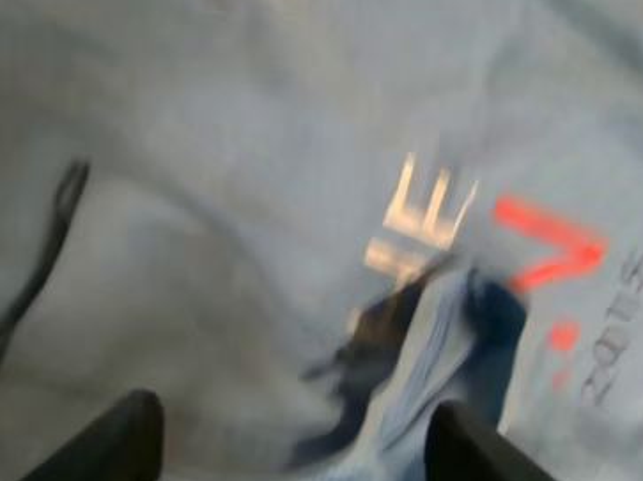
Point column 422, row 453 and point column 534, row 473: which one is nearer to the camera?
Of point column 534, row 473 and point column 422, row 453, the one nearer the lens is point column 534, row 473.

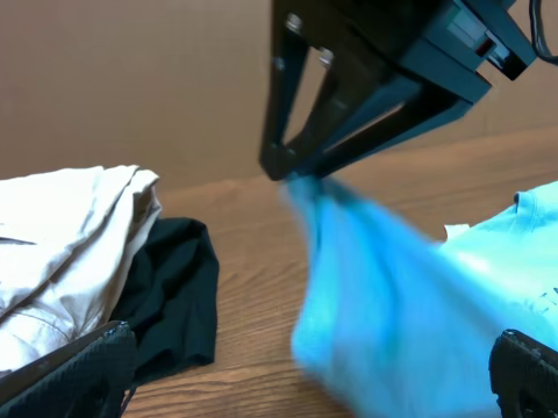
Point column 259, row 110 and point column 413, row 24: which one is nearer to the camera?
Of point column 413, row 24 and point column 259, row 110, the one nearer the lens is point column 413, row 24.

